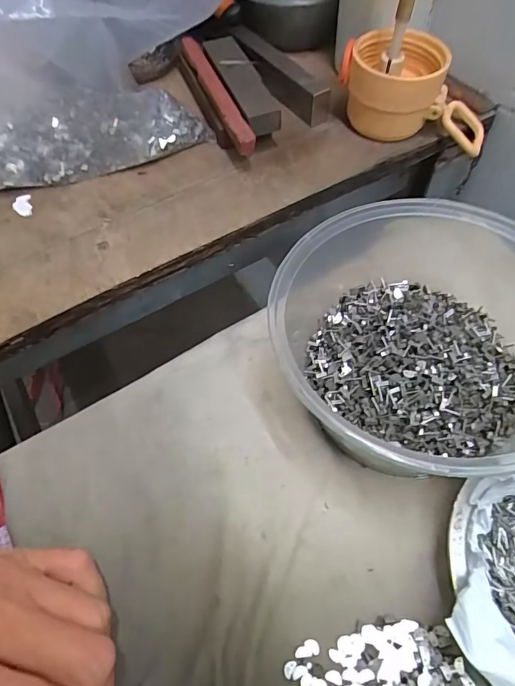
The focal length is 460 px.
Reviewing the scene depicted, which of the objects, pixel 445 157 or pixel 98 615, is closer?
pixel 98 615

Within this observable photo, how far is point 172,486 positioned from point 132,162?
0.736 feet

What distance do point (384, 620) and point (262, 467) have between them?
3.33 inches

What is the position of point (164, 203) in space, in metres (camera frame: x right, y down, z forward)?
(-0.062, -0.094, 0.306)

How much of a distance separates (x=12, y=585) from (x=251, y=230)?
0.742 feet

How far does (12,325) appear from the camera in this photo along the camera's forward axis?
0.843 ft

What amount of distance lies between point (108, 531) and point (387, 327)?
171 millimetres

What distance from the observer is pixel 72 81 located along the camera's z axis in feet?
1.142

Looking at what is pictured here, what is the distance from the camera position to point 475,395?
0.710 ft

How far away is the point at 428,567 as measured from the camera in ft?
0.679

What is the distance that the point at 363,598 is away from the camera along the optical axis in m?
0.201

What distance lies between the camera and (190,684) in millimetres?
184

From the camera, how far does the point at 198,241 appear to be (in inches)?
11.24

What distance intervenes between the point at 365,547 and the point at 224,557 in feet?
0.216

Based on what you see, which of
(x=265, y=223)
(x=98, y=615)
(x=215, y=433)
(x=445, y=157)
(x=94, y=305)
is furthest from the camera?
(x=445, y=157)

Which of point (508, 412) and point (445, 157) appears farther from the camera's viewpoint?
point (445, 157)

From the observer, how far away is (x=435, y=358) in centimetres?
22.3

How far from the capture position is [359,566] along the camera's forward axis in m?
0.208

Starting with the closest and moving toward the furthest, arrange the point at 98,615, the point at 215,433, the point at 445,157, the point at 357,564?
the point at 98,615 → the point at 357,564 → the point at 215,433 → the point at 445,157

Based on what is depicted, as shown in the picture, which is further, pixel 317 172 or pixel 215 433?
pixel 317 172

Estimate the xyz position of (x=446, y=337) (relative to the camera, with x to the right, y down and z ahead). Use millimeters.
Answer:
(95, -3, 228)

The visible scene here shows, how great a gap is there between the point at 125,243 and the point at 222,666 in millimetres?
230

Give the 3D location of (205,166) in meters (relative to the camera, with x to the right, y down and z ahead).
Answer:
(-0.037, -0.126, 0.326)
